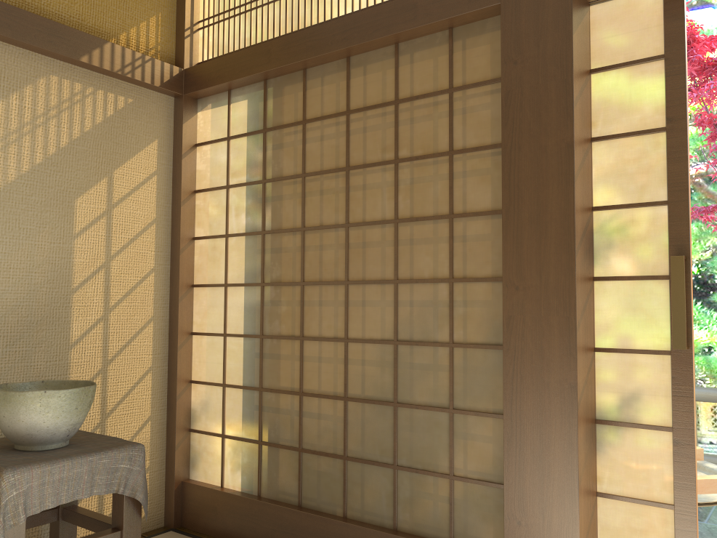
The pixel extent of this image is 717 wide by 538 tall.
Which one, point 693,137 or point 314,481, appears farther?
point 693,137

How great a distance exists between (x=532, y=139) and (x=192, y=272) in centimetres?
194

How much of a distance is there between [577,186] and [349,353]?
118 cm

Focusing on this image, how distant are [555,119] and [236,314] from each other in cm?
178

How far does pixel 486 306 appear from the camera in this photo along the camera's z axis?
241 centimetres

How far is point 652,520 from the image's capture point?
2132mm

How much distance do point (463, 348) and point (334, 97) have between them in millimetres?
1267

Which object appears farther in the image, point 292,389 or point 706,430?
point 706,430

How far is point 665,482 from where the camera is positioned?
2.11m

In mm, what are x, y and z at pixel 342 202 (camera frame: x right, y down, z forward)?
(-70, -293, 2838)

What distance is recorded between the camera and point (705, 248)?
7415 mm

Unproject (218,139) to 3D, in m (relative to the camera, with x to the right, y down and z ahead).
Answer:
(-0.72, -0.67, 3.34)

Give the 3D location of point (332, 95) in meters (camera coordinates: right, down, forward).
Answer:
(-0.12, -0.78, 2.90)

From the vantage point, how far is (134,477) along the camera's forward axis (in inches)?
94.9

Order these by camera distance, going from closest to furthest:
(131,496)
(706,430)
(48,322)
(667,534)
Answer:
1. (667,534)
2. (131,496)
3. (48,322)
4. (706,430)

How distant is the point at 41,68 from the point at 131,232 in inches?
32.7

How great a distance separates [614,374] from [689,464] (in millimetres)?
354

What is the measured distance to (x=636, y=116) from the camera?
2.23 m

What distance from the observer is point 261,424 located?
10.0 feet

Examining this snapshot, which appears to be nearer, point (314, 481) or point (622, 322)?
point (622, 322)

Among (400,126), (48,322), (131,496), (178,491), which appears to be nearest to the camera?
(131,496)

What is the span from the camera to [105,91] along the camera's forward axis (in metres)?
3.10

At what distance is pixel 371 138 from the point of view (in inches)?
109
